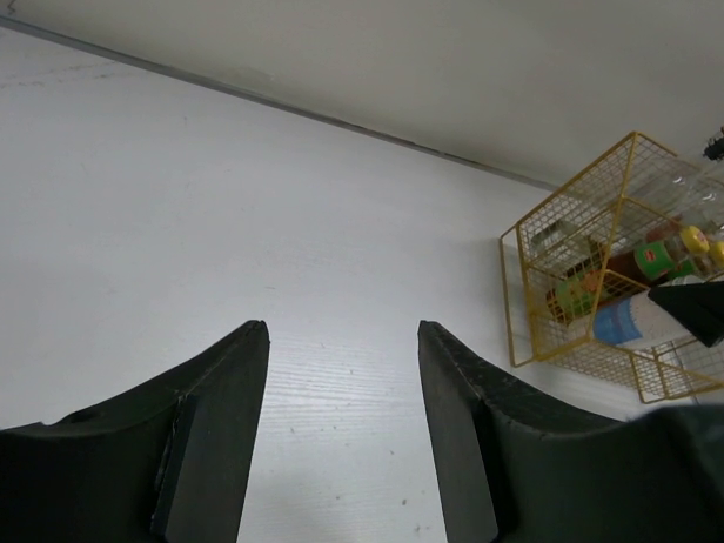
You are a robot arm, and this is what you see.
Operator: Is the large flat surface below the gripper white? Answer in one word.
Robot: Yes
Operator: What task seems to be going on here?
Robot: It isn't clear, but the robot may be about to handle the bottles in the yellow wire rack.
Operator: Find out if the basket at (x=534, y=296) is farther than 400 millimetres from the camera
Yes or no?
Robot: yes
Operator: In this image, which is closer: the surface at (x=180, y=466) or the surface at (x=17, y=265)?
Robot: the surface at (x=180, y=466)
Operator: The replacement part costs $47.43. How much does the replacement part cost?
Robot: $47.43
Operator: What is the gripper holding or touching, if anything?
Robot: Nothing, it's empty
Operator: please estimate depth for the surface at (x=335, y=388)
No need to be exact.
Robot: 463 millimetres
